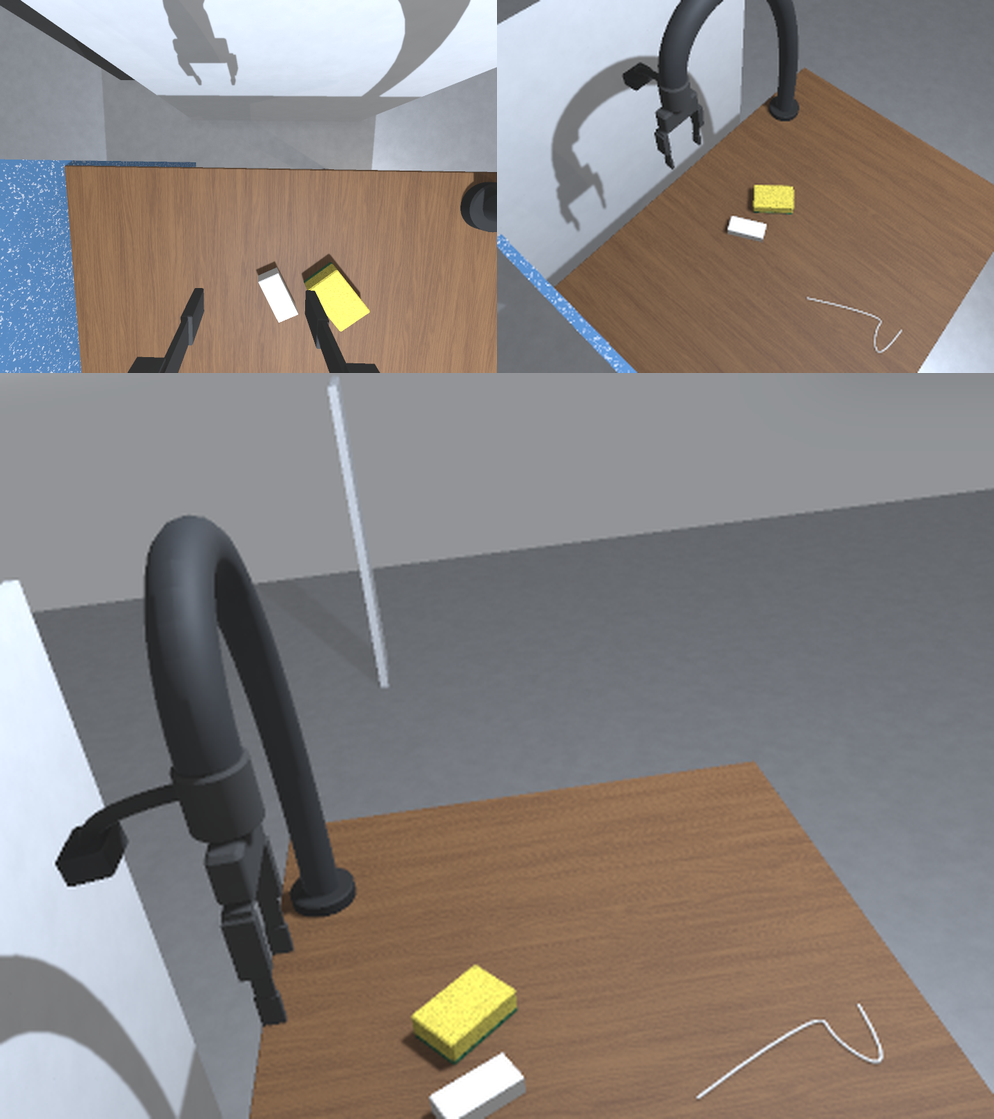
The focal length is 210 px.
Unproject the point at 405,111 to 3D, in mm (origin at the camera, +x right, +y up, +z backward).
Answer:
(930, 445, -1246)

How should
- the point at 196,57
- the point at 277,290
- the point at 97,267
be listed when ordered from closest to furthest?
the point at 277,290 < the point at 97,267 < the point at 196,57

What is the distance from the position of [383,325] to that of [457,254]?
19.9cm

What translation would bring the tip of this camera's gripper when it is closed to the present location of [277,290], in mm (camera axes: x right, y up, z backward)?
(50, -108, -236)

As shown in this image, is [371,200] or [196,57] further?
[196,57]

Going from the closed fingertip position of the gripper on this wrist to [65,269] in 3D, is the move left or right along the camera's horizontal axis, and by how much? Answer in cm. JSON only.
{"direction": "left", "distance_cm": 36.4}

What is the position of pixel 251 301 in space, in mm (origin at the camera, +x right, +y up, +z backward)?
(5, -233, -426)

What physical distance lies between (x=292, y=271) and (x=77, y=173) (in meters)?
0.463

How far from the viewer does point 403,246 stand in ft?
1.326

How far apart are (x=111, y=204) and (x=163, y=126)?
39.71 inches

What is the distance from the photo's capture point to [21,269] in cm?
33.3

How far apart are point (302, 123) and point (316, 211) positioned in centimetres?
98.9

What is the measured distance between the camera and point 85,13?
0.372 m

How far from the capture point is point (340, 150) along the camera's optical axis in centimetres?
128.2

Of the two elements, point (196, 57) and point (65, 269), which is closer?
point (65, 269)

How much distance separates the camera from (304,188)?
397 millimetres

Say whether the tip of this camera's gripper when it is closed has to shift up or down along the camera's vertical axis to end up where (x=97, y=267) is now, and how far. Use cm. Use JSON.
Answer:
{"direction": "down", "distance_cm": 7.9}

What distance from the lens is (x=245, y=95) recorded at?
2.665ft

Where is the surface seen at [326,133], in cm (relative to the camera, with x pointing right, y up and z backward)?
(47.2, 32.1, -127.3)

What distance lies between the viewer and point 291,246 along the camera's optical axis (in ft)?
1.347

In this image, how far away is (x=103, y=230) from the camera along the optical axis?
418 millimetres

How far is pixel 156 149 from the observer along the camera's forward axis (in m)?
1.314

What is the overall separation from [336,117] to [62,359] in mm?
1342

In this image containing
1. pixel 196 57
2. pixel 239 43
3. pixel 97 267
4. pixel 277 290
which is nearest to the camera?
pixel 277 290

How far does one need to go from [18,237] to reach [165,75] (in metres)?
0.528

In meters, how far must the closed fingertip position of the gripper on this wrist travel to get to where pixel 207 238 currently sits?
0.269
